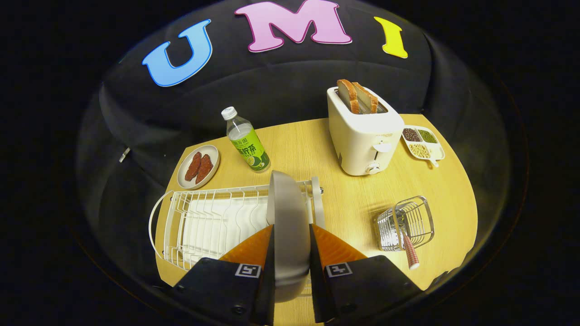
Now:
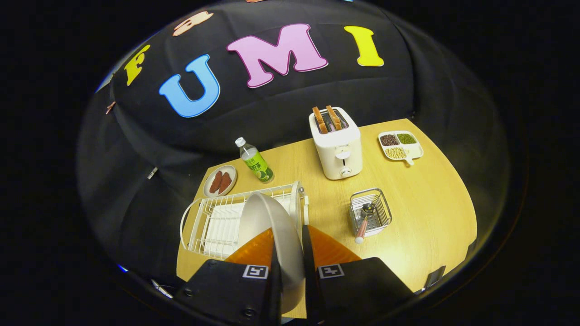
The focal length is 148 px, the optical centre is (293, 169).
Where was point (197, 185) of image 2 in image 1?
[172, 170]
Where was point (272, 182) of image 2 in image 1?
[267, 172]
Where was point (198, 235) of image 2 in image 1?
[172, 241]
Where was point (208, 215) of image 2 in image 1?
[182, 213]
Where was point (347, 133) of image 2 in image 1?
[389, 119]
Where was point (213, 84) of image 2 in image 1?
[205, 48]
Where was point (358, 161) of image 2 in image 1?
[388, 156]
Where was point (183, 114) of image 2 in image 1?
[161, 83]
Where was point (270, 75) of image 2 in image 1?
[280, 40]
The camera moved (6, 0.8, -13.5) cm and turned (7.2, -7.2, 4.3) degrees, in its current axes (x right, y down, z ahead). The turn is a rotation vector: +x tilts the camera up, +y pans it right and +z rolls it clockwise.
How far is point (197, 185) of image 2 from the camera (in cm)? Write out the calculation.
In image 1: (172, 170)
Lens distortion: too large to triangulate
Depth by eye ≈ 90.5 cm
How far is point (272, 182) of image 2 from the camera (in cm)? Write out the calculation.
In image 1: (267, 172)
Lens distortion: small
Corrected for the turn = (267, 172) rotated by (-7.2, 7.2, -4.3) degrees = (287, 192)
Parallax in x = 287 − 272 = 15 px
Pixels from centre = 287 − 293 = -6 px
Depth = (focal length × move right − pixels from centre × move ahead) ÷ parallax = (148 × 6 − (-6) × (-13.5)) ÷ 15 = (888 − 81) ÷ 15 = 807 ÷ 15 = 53.8 cm
